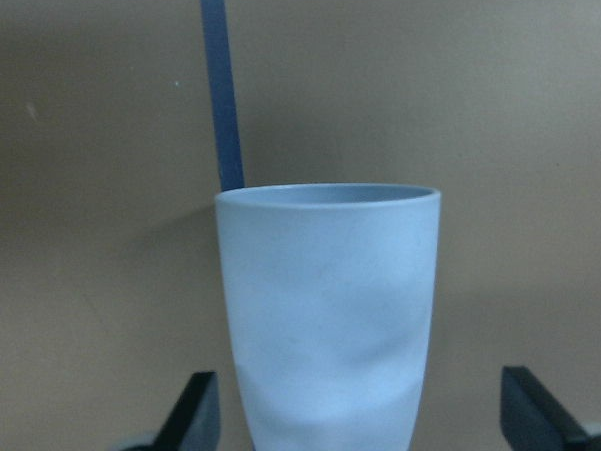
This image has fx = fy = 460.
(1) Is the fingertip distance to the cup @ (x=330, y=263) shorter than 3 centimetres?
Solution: no
